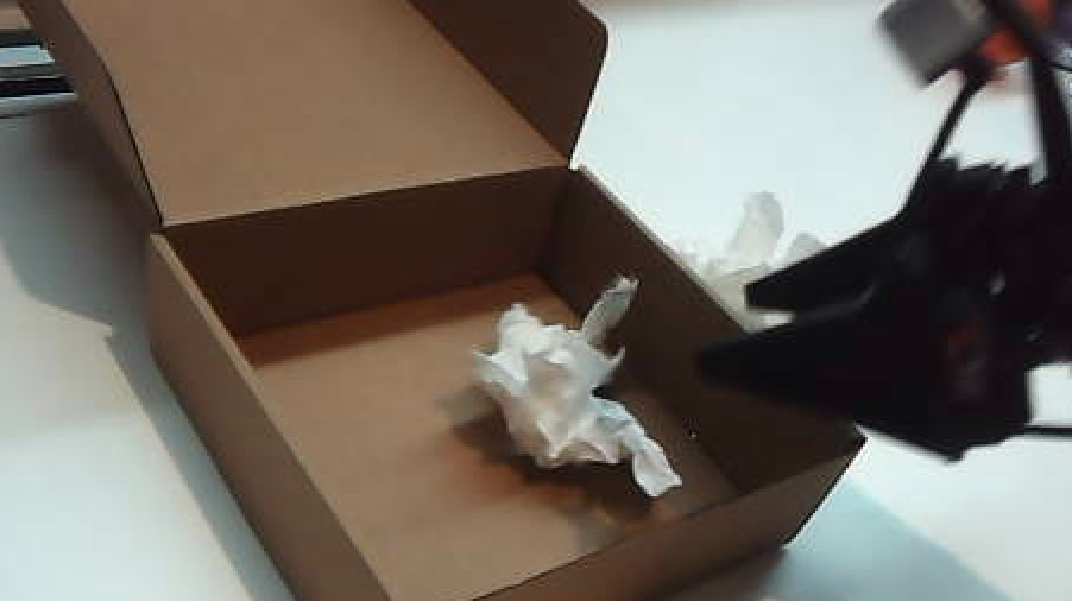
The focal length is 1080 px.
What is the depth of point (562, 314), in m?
0.513
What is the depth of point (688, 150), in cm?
64.8
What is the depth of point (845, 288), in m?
0.391
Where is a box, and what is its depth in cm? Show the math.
Position in the image: (336, 86)
Edges: (152, 350), (591, 92)
Apparent size = sqrt((591 - 152)^2 + (350 - 92)^2) = 509 px
Real size ≈ 22.2 cm
Depth = focal length * real size / apparent size = 1080 * 22.2 / 509 = 47.1 cm
